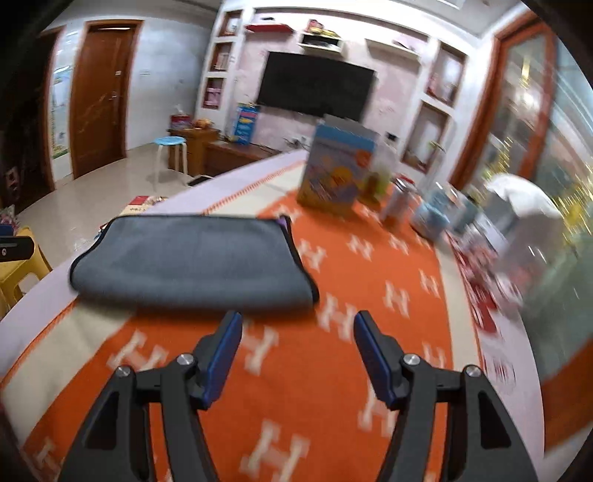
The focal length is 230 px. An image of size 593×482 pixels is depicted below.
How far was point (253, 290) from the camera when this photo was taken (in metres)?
0.24

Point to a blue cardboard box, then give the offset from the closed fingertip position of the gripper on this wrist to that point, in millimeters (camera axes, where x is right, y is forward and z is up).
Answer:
(337, 167), offset (77, 282, 207)

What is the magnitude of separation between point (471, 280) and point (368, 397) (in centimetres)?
41.7

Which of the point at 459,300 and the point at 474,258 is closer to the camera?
the point at 459,300

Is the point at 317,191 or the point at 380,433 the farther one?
the point at 317,191

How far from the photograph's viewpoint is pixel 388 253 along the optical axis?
0.41 metres

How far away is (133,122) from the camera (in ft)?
7.19

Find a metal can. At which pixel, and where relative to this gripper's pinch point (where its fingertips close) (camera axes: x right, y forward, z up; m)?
(398, 200), offset (0.216, 0.312, 0.154)

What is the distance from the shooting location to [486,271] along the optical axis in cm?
39.9

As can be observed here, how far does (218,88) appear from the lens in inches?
76.52

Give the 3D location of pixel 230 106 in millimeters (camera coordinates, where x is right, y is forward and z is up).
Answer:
(-746, 2061, 1673)

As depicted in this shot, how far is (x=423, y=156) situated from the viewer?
1.68 meters

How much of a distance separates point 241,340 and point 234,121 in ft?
8.56

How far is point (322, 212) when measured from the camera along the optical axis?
18.26 inches

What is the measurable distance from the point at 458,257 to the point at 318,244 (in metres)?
0.41

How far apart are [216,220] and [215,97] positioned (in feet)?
8.39

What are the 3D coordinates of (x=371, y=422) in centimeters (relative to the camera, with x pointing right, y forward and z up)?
(7.1, 16.5, -15.8)

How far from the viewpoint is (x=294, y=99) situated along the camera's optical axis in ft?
5.95

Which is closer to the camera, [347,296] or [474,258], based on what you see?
[347,296]
